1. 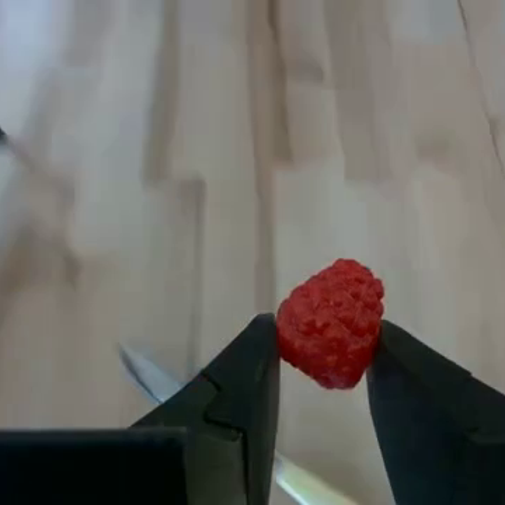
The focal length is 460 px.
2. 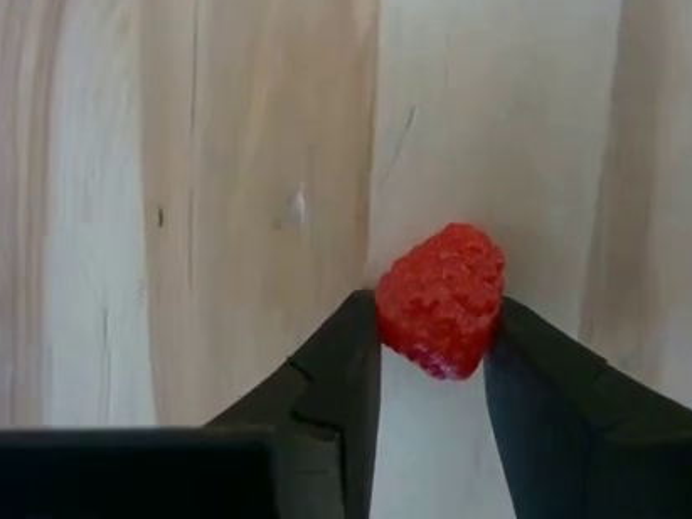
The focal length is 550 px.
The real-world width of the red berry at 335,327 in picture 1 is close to 0.02 metres.
